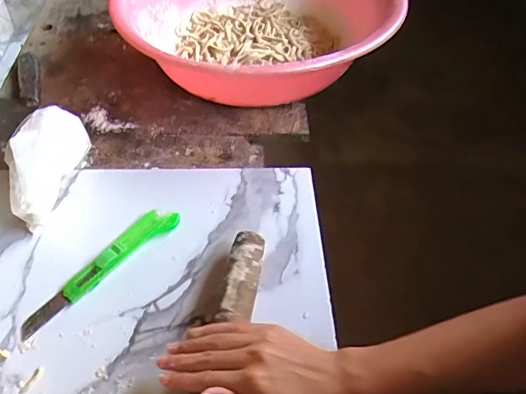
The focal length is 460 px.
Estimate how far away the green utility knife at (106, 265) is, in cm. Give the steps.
Edge pixels: (20, 331), (178, 213)
Physical size across the line of sight ~ 21.0 cm
Size in the image = sqrt((178 - 20)**2 + (331 - 213)**2) = 197 px
Distance from the camera = focal length * physical size / size in the image = 460 * 21.0 / 197 = 49.0 cm
